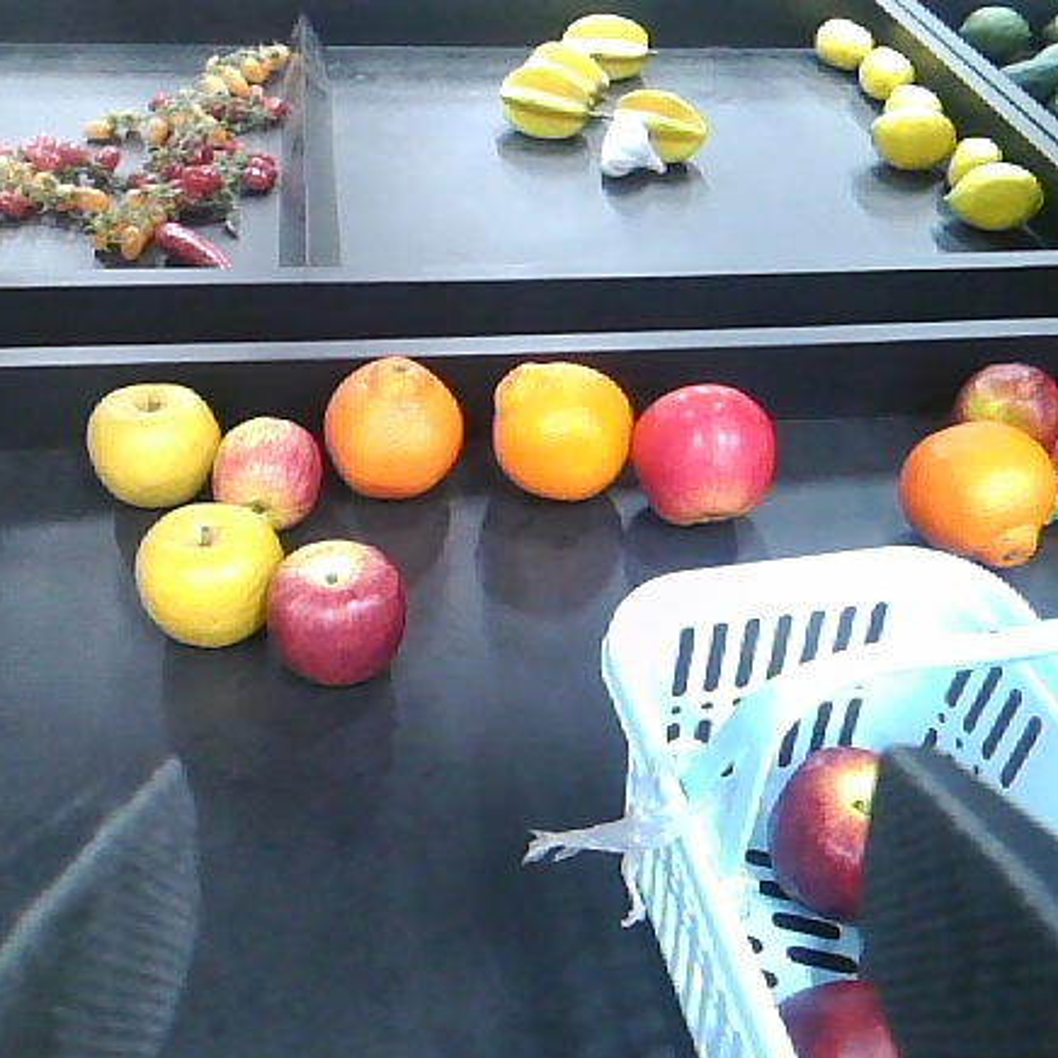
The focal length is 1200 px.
Prompt: Does the yellow apple need to be pushed right or left to be horizontally centred in the photo?
A. right
B. left
Response: A.

Prompt: Is the yellow apple too wide to be grasped by fingers that can open only to 200 millimeters?
A. No
B. Yes
Response: A.

